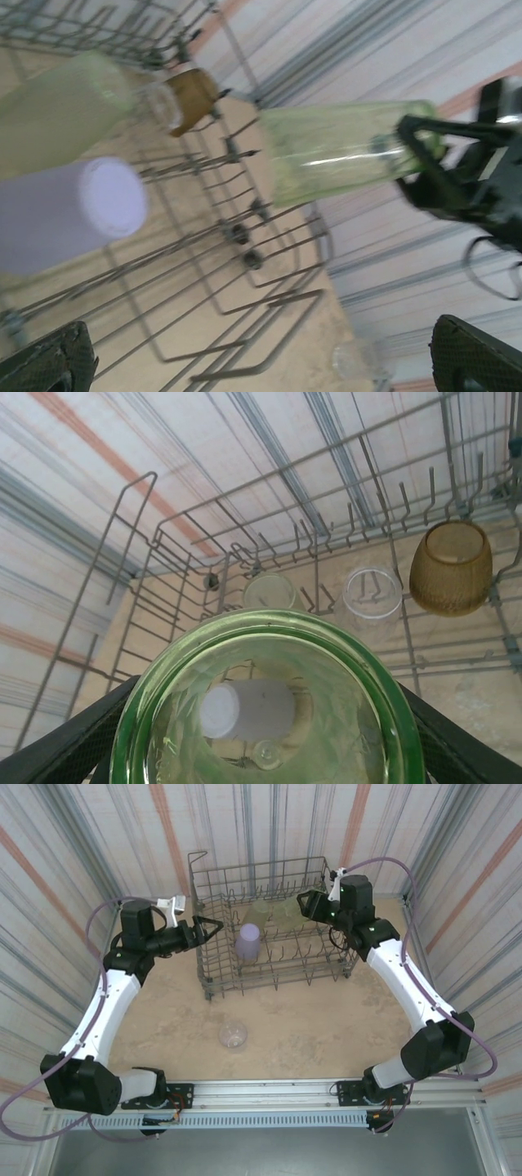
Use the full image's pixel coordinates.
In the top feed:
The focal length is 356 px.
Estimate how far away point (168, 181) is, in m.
0.540
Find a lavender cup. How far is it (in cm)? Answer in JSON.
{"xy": [59, 214], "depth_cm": 24.1}
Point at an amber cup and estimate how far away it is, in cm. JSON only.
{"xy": [191, 92], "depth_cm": 44.9}
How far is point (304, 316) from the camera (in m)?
0.306
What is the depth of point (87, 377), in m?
0.091
